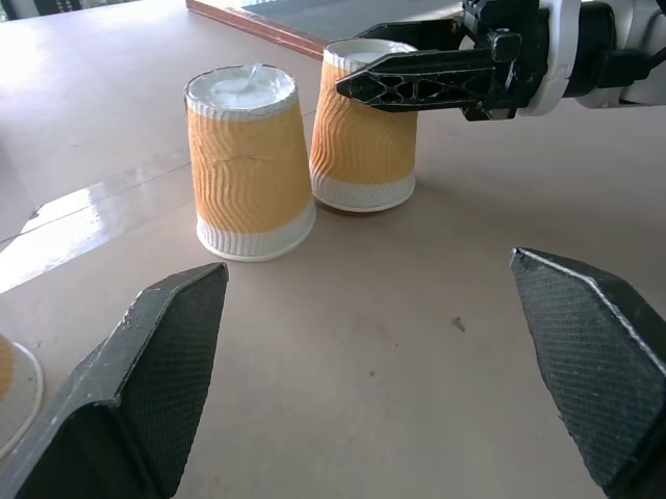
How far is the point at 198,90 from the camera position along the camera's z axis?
199mm

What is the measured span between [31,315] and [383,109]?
0.210 m

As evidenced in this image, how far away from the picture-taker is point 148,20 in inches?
21.74

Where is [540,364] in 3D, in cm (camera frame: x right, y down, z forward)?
(4.6, 2.5, 9.0)

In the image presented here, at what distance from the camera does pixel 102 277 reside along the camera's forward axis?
22.2cm

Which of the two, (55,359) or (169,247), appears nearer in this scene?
(55,359)

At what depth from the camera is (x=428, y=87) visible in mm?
211

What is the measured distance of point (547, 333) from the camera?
0.282 feet

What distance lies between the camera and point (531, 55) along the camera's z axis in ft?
0.666

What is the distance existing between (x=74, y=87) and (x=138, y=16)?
23.6cm

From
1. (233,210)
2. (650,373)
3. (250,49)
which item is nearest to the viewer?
(650,373)

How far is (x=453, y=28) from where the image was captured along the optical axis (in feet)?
0.799

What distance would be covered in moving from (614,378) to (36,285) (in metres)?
0.254

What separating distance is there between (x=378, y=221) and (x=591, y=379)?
0.634 feet

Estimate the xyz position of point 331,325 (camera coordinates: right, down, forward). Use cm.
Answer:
(-0.1, 3.7, 20.2)

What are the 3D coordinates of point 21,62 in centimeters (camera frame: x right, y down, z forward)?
(-33.8, -20.4, 43.8)

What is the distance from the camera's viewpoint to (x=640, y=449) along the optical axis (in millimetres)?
61

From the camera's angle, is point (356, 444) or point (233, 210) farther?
point (233, 210)

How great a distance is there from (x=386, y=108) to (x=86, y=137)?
0.838 ft

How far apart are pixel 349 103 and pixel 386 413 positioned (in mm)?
162

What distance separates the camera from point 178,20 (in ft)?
1.824

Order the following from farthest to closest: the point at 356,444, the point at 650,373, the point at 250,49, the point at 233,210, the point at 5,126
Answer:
the point at 250,49 → the point at 5,126 → the point at 233,210 → the point at 356,444 → the point at 650,373

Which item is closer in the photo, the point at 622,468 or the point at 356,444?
the point at 622,468
